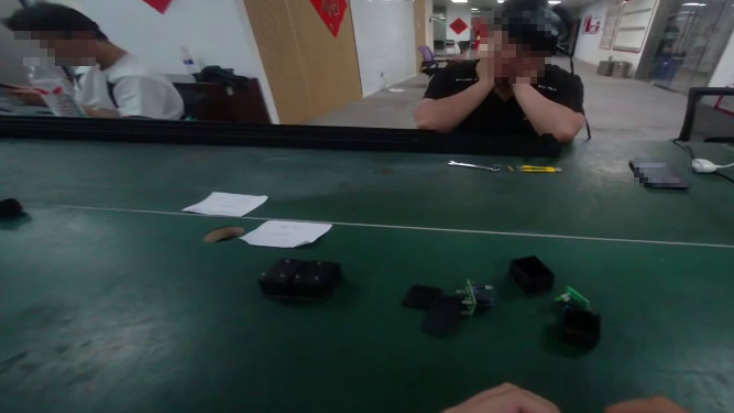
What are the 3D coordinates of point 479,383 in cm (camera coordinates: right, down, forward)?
(9.7, 20.0, 30.2)

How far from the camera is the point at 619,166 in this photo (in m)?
0.67

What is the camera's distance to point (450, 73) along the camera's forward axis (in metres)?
0.97

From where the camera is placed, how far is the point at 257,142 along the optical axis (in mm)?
933

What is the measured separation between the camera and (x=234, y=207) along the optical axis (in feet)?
2.20

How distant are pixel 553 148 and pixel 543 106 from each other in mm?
159

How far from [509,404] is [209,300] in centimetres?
35.1

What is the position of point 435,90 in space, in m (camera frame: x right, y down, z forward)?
(0.203, -0.458, 1.010)

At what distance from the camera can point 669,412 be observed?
184 mm

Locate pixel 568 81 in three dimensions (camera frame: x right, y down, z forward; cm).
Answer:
(57.4, -48.5, 88.9)

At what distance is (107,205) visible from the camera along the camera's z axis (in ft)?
2.38

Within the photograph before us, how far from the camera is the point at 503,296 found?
378 millimetres

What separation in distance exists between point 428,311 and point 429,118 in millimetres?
703

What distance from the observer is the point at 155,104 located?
5.304 feet

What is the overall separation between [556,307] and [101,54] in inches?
75.70

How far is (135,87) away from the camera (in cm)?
155.2
